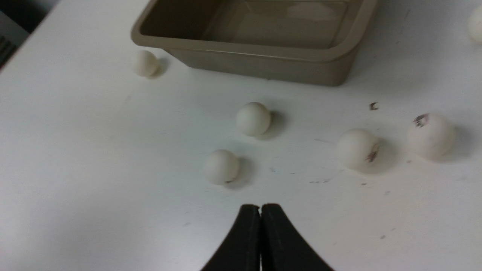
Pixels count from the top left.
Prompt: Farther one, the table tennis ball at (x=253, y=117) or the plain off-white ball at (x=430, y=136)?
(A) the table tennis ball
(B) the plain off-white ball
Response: A

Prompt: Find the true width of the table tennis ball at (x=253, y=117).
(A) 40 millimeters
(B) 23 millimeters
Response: A

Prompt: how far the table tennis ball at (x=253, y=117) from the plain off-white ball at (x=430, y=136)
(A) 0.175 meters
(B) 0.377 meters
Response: A

